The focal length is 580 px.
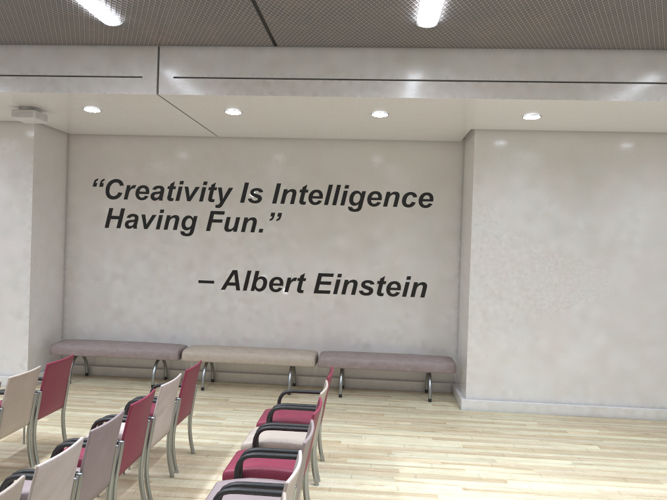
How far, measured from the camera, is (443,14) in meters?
4.96

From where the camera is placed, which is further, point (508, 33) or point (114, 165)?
point (114, 165)

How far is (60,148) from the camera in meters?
8.37

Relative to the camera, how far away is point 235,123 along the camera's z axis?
7352mm

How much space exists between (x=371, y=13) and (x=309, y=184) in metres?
3.55

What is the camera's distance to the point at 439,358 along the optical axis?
7.78m

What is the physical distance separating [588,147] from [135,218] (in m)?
6.22

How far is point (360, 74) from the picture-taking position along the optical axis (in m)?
5.87

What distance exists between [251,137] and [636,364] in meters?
5.88

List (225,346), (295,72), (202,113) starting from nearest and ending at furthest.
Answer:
(295,72), (202,113), (225,346)

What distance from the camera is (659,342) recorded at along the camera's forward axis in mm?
7154

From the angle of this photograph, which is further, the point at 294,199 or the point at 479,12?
the point at 294,199

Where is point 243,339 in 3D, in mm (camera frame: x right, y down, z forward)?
(-1301, 1282, 8390)

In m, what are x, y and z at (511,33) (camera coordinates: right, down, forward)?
(1.64, -1.99, 5.36)

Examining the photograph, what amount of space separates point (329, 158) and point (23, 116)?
385 cm

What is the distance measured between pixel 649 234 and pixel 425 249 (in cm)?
280

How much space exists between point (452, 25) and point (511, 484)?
13.3ft

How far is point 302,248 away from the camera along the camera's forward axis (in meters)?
8.32

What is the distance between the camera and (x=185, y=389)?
511 centimetres

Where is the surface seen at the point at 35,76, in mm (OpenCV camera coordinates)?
(-3117, -1815, 6109)

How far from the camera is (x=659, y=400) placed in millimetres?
7159

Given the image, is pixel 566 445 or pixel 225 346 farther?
pixel 225 346

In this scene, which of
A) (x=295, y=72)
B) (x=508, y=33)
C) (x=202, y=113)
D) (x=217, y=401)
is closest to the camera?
(x=508, y=33)
